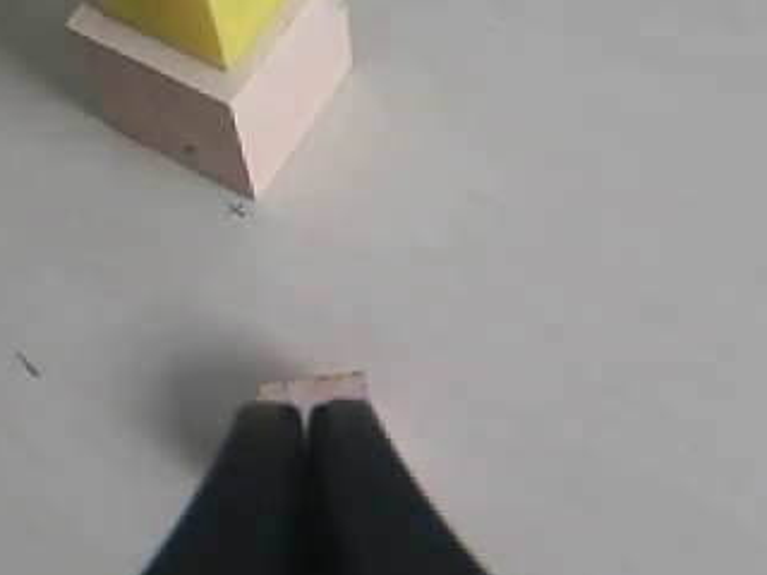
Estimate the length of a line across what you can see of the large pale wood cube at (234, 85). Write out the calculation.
Physical size ≈ 11.1 cm
Opposite edges: (103, 116), (350, 58)
Size in pixels = √((350 - 103)² + (116 - 58)²) = 254 px
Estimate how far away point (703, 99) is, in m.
0.509
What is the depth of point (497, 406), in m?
0.452
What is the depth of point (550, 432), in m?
0.445
